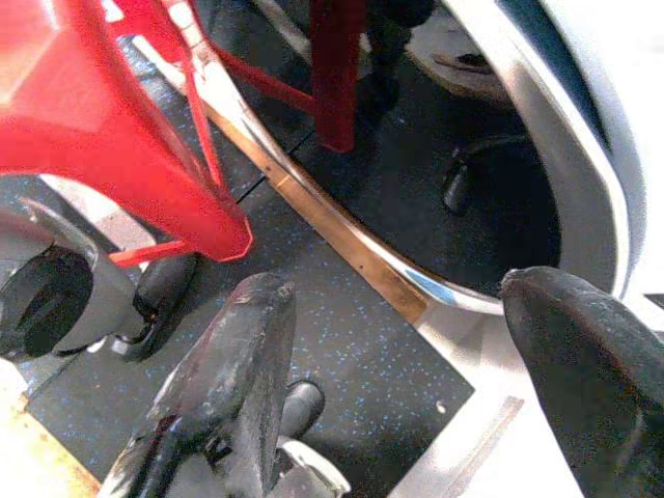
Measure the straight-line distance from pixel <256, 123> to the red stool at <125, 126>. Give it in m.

0.399 m

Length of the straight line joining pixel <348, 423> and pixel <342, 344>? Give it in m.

0.121 m

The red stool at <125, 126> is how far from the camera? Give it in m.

0.309 m

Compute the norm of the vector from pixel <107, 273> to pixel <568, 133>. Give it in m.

0.388 m

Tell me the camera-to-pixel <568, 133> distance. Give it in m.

0.185 m

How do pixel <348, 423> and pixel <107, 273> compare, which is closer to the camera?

Pixel <107, 273>

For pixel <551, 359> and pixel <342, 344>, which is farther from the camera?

Pixel <342, 344>

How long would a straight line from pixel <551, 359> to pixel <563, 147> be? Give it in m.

0.146 m

